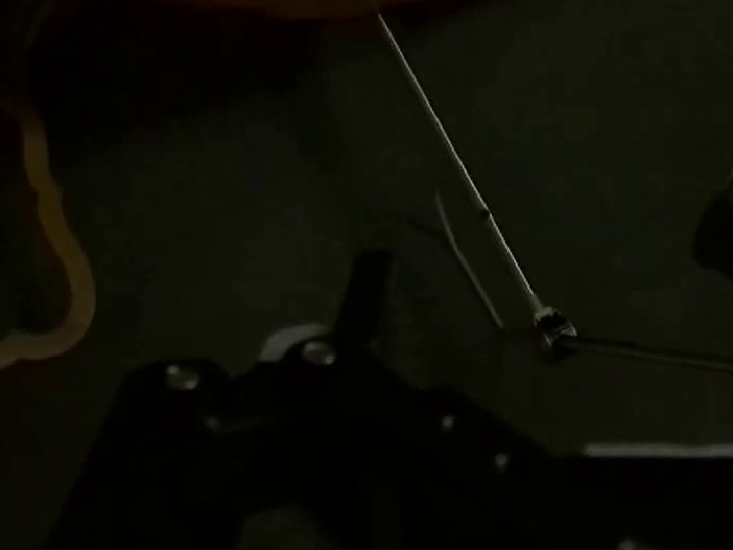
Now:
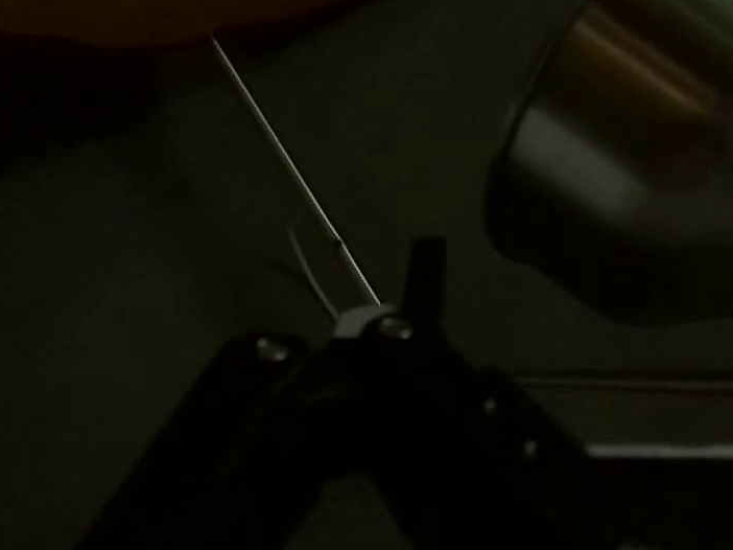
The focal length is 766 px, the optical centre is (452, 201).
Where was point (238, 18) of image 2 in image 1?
out of view
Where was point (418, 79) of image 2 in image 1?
[562, 60]
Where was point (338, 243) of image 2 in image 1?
[485, 213]
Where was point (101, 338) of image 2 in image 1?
[262, 275]
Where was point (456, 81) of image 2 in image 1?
[599, 63]
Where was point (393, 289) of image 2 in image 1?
[524, 256]
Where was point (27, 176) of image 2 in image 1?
[204, 125]
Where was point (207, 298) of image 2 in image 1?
[355, 249]
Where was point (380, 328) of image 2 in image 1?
on the gripper
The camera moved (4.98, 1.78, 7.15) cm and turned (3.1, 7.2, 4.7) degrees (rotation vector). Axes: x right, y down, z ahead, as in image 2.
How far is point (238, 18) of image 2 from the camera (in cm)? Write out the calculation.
Match in image 1: out of view, so can't triangulate
Estimated depth: about 92.5 cm
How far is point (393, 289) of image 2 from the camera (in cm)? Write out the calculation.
Match in image 1: (524, 256)
Lens distortion: small
Without the rotation = (524, 256) rotated by (-3.1, -7.2, -4.7) degrees = (434, 295)
Disparity in x = 434 - 393 = 41 px
Pixels from centre = 434 - 452 = -18 px
Depth = (focal length * move right - pixels from centre * move ahead) / disparity = (766 * 4.98 - (-18) * 7.15) / 41 = (3814.68 - (-128.7)) / 41 = 3943.38 / 41 = 96.2 cm
